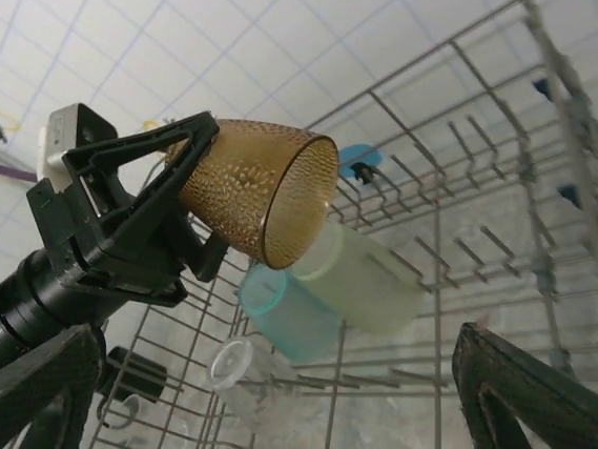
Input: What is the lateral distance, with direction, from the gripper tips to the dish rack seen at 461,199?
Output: Right: 21.0 centimetres.
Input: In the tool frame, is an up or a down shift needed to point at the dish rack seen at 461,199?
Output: Down.
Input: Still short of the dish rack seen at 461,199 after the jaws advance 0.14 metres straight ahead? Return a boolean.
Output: True
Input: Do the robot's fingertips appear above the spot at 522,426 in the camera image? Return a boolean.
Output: True.
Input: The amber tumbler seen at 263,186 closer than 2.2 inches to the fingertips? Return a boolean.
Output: False
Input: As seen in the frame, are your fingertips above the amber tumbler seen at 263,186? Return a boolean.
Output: False.
